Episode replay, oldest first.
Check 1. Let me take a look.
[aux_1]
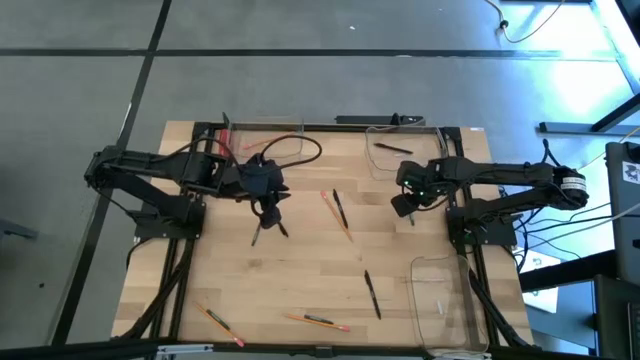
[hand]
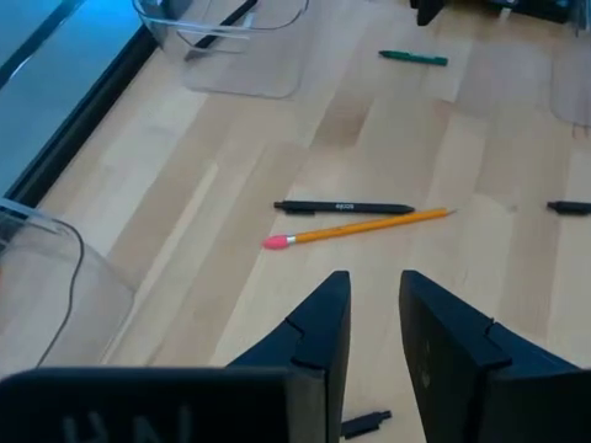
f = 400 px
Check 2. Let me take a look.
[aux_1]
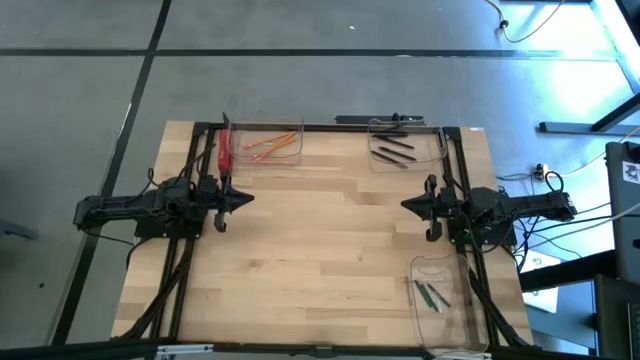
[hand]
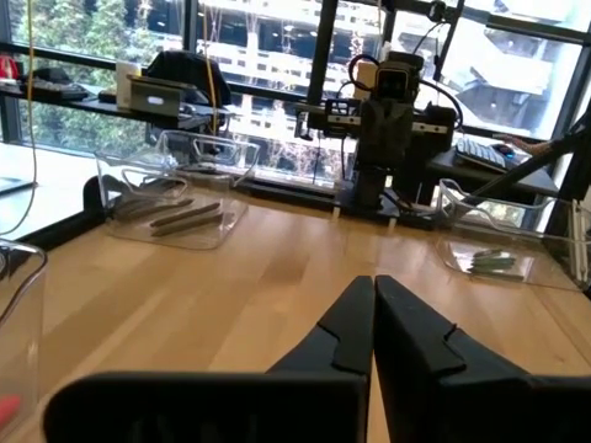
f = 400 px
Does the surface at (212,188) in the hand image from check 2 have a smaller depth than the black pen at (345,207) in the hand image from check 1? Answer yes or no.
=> no
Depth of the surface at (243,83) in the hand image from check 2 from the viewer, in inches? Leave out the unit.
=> 123.9
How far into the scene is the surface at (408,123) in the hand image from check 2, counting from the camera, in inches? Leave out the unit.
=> 21.2
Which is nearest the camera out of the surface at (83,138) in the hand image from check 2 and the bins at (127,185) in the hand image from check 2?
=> bins at (127,185) in the hand image from check 2
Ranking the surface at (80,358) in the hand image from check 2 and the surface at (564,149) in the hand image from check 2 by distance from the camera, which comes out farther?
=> surface at (564,149) in the hand image from check 2
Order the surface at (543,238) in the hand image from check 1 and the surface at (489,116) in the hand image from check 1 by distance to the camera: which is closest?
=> surface at (543,238) in the hand image from check 1
